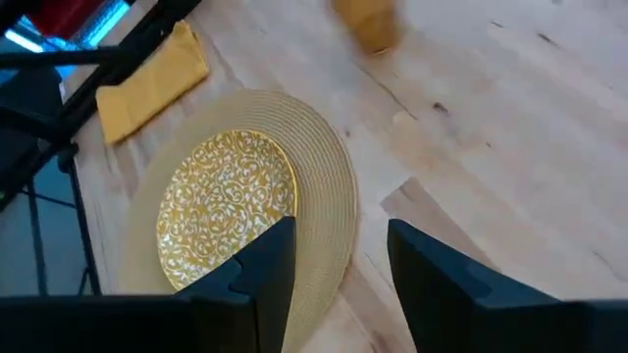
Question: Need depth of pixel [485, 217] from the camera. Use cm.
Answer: 29.0 centimeters

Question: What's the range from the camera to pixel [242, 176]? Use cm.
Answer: 42.4 centimeters

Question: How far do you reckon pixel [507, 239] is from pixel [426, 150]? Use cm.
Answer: 11.2 centimeters

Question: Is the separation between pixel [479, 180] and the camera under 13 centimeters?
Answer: no

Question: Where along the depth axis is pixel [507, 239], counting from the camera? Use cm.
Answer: 27.8 centimeters

